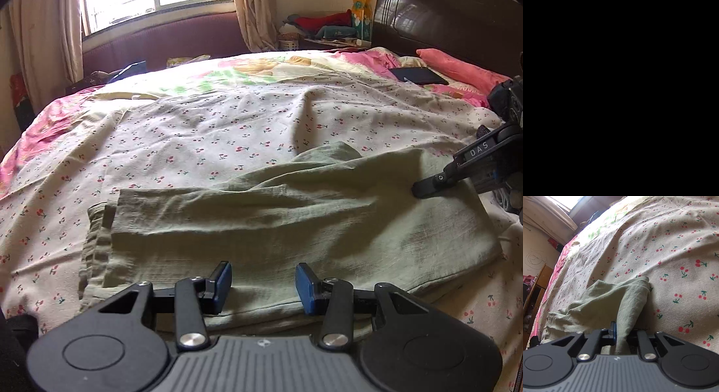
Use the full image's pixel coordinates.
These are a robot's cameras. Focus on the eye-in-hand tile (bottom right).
Straight-line distance, the spot at pixel (581, 271) to the sheet seen at (678, 256)? In centimeters, please. Format: JSON

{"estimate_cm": 38.0}

closer one? the sheet seen at (678, 256) / the spot at pixel (676, 217)
Format: JSON

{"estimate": "sheet seen at (678, 256)"}

Depth reading at the spot at pixel (703, 308)? In centimeters, please. Format: JSON

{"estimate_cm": 10.0}

Could you estimate how far the spot at pixel (573, 242) is from the camera? In centimeters, please. Format: JSON

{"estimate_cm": 90.6}

Looking at this photo, would you say the spot at pixel (607, 276) is nearer to the camera than the spot at pixel (581, 271)? Format: JSON

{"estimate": true}

Would the spot at pixel (533, 311) be more than 200cm from the camera in this shot? Format: JSON

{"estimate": false}

